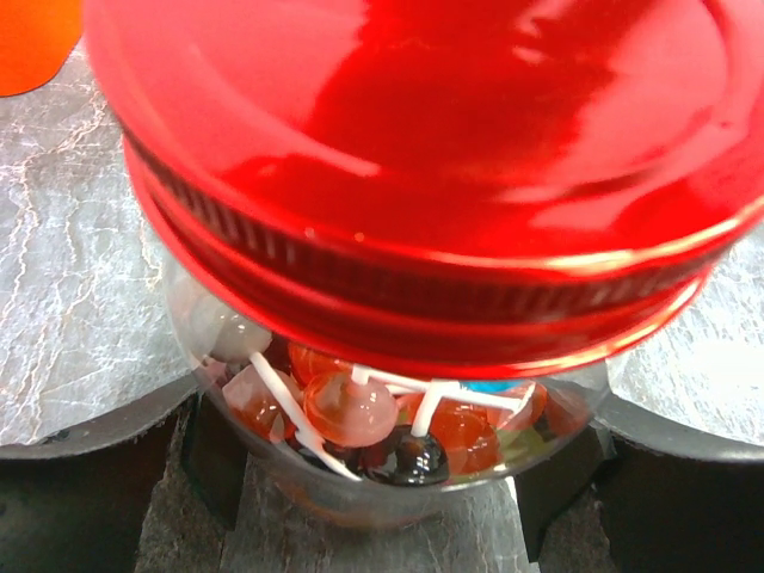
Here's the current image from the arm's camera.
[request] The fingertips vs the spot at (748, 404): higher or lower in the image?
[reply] higher
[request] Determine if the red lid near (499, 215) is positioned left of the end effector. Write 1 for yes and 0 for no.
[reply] 0
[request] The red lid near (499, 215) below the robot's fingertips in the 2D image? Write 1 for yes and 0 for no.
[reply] 0
